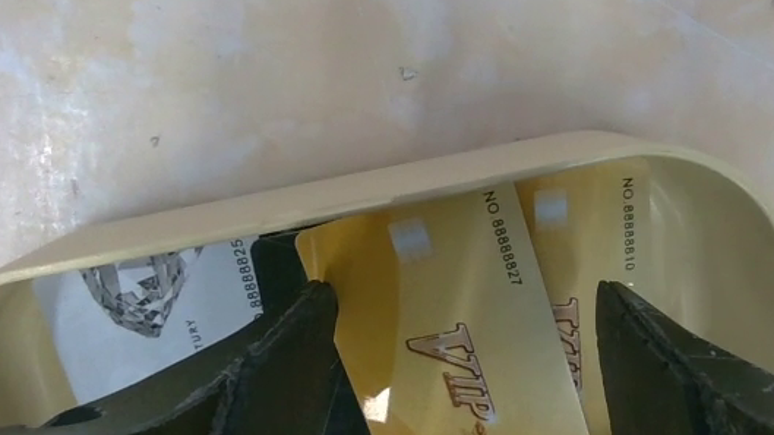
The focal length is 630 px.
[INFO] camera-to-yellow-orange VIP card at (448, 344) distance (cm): 15.2
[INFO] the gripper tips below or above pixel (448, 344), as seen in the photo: above
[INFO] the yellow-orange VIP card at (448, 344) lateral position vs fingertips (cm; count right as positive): -0.3
